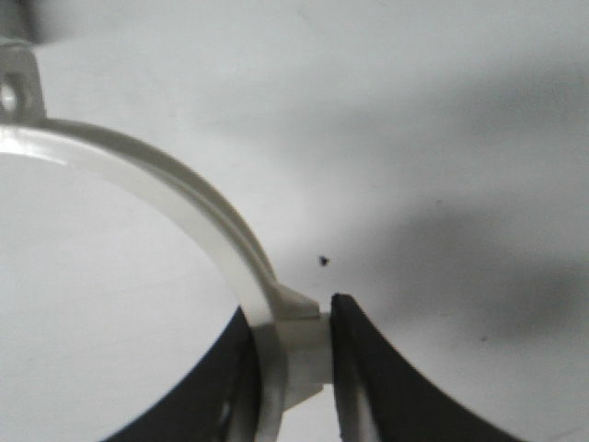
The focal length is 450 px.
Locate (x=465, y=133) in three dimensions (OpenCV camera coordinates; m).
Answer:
(0.076, -0.034, 0.201)

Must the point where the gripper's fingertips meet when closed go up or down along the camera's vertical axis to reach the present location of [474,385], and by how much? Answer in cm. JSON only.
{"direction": "down", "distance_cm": 5.1}

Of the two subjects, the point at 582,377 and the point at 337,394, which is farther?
the point at 582,377

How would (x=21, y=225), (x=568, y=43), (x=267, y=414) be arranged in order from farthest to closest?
(x=21, y=225) > (x=568, y=43) > (x=267, y=414)

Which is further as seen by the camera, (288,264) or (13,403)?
(13,403)

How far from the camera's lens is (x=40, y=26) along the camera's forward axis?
208mm

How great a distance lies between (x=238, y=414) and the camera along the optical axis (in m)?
0.07

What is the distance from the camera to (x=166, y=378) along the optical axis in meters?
0.23

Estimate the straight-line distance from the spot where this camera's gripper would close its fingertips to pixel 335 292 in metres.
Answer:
0.10

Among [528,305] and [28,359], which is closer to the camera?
[528,305]

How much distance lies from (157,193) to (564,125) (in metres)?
0.18

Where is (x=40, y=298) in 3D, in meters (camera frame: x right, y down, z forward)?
(-0.125, 0.044, 0.227)

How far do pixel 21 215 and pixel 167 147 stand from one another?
8.0 cm

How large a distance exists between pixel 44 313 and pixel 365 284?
0.524ft

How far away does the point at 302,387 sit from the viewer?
0.10 m

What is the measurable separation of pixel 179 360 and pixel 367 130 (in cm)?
14.4

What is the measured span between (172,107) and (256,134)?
41 mm

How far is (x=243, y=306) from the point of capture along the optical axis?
0.10 metres

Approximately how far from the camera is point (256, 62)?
0.20 meters

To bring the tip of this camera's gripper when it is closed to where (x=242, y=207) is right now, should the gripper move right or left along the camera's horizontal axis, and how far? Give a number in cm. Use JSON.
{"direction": "left", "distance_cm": 2.6}

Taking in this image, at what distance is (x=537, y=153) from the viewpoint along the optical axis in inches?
7.88

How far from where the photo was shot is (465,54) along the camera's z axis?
19.7 centimetres

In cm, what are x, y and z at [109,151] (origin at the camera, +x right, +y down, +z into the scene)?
(-4.0, -1.3, 10.0)

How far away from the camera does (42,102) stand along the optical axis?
111 mm

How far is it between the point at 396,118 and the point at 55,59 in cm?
15.8

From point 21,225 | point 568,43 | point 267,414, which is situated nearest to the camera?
point 267,414

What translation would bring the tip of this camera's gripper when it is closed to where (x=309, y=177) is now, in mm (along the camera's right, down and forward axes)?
(5, -47, 92)
